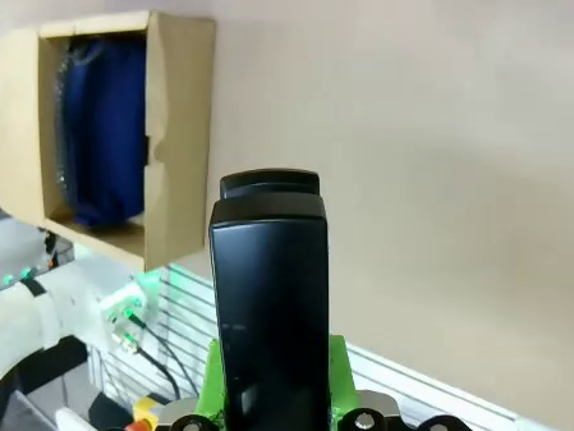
> How far does the camera sit from the stapler at (270, 296) in cm? No need to be exact. Write numbers in words.
eleven centimetres
> For the point at (145, 329) and the point at (216, 22), which is farther from the camera?
the point at (145, 329)
> Looking at this photo, is the point at (5, 67) farther from the camera than the point at (482, 86)? Reply YES or NO.
YES
> distance the point at (287, 106) and the stapler at (270, 296)
Use cm. No need to be exact. Write numbers in words.
thirty-two centimetres
> Depth check: is the point at (58, 331) in front of the point at (287, 106) from the camera's point of view? Reply YES or NO.
NO
